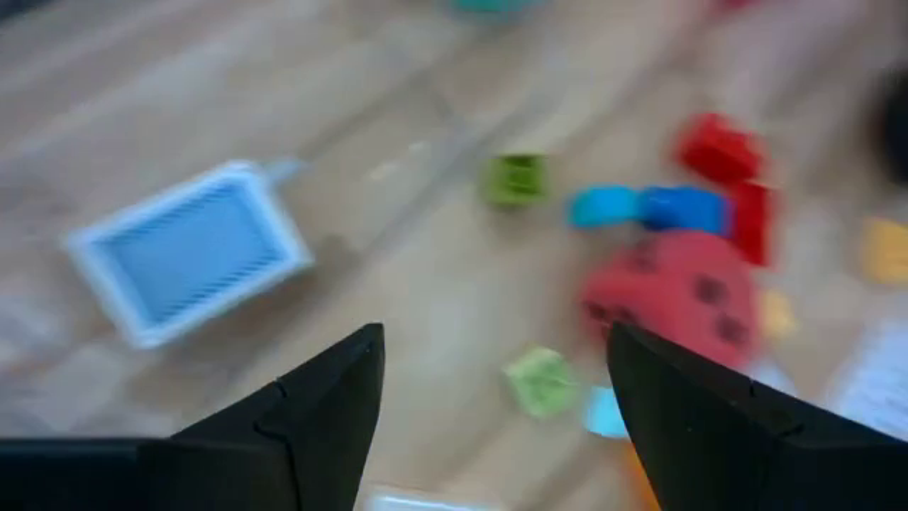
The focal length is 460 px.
If this photo were printed as a transparency, would the red block at (717, 154) appear on the left or right when viewed face-up?
right
If y counts upward from the bottom of the image, does max(y of the soft red die at (673, 286), y of the red block at (717, 154)) equal the y of the soft red die at (673, 286)?
no
Would a gripper entering from the right border of the photo reach the red block at (717, 154) sooner than one entering from the left border?
yes
Of left or right, which half of the picture contains the soft red die at (673, 286)?
right
